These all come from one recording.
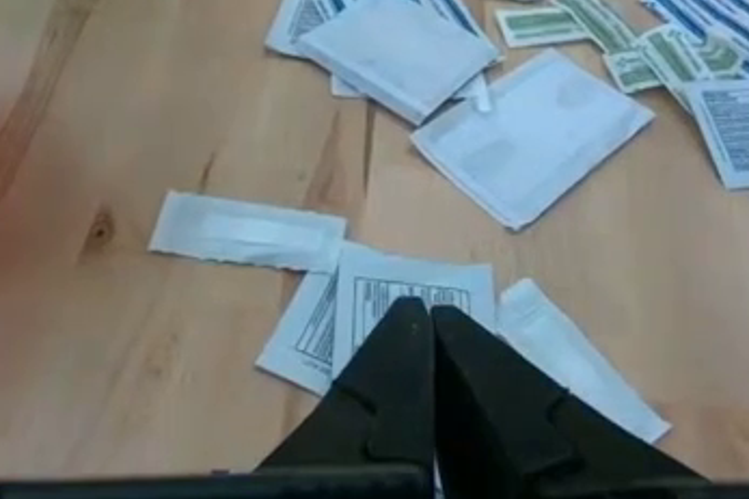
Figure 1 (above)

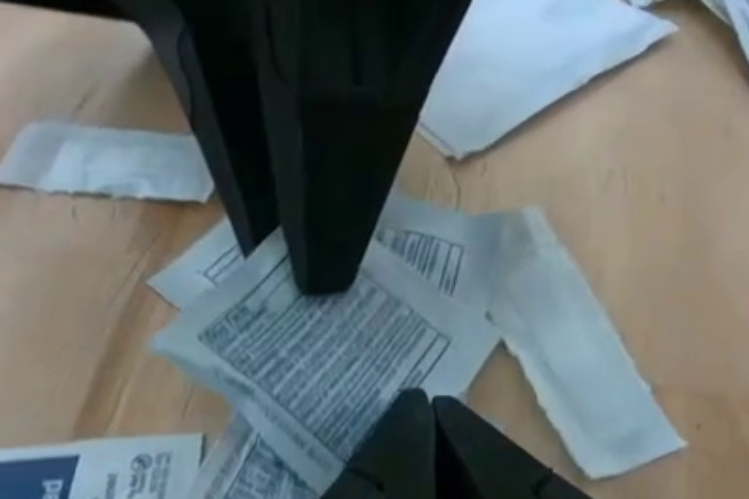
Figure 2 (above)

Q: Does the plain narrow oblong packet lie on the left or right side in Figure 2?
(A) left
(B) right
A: (B) right
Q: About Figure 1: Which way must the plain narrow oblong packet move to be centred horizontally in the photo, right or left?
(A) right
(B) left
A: (A) right
